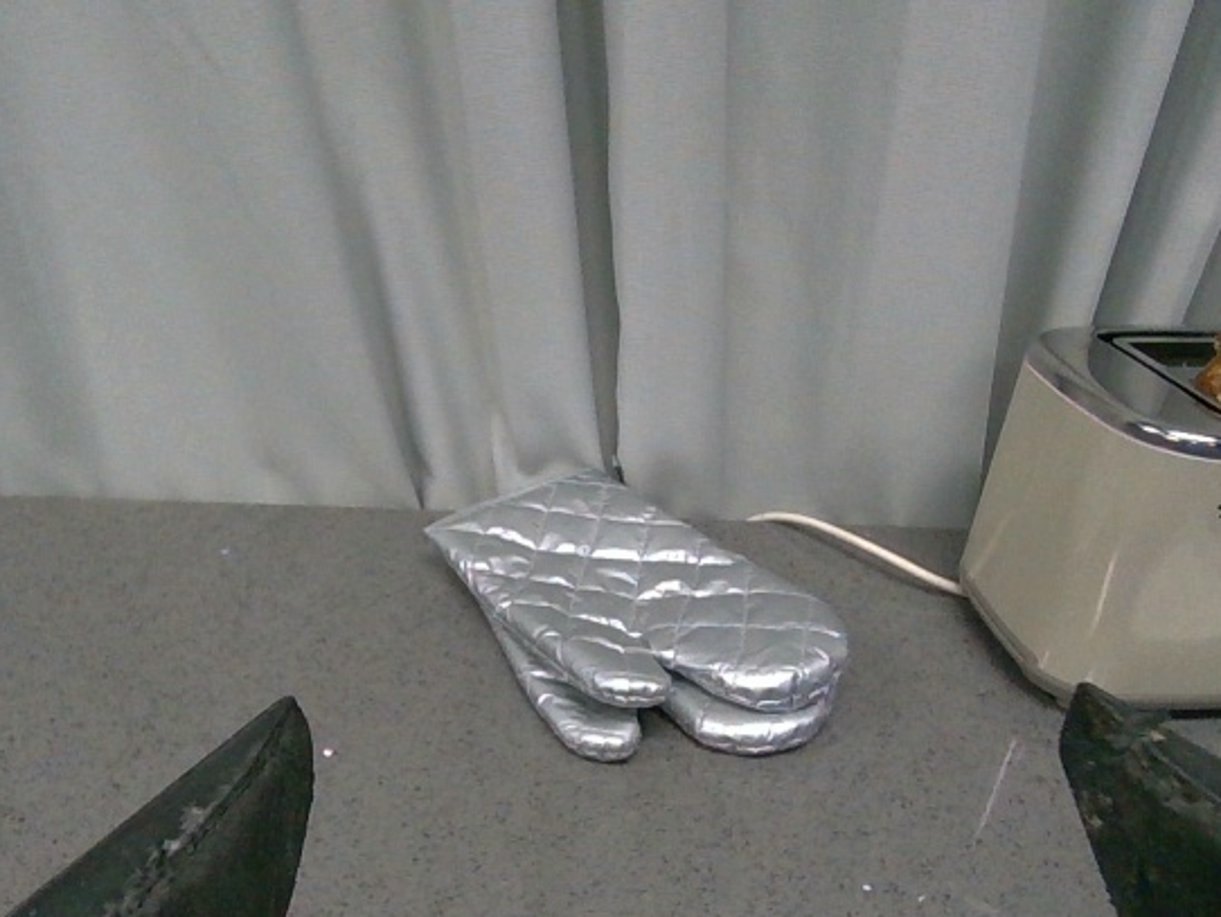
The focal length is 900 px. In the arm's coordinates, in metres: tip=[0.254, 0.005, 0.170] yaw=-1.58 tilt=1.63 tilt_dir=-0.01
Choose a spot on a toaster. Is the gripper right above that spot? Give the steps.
Toaster: at (1136, 564)
Spot straight below the gripper: below the picture
Gap right in the picture ≈ 0.272 m
Gap up in the picture ≈ 0.323 m
Picture right, in the arm's axes = (cos(yaw), sin(yaw)) = (cos(-1.58), sin(-1.58)) = (-0.009, -1.000)
Picture up, in the arm's axes = (-sin(yaw), cos(yaw)) = (1.000, -0.009)
Move = gap right · picture right + gap up · picture up = 0.272 · (-0.009, -1.000) + 0.323 · (1.000, -0.009) = (0.321, -0.275) m
New position = tip + move = (0.254, 0.005) + (0.321, -0.275) = (0.575, -0.270) m
Distance to move = √(0.321² + (-0.275)²) = 0.423 m
Lined up (within 0.02 m)? 0.423 ≥ 0.02, so no
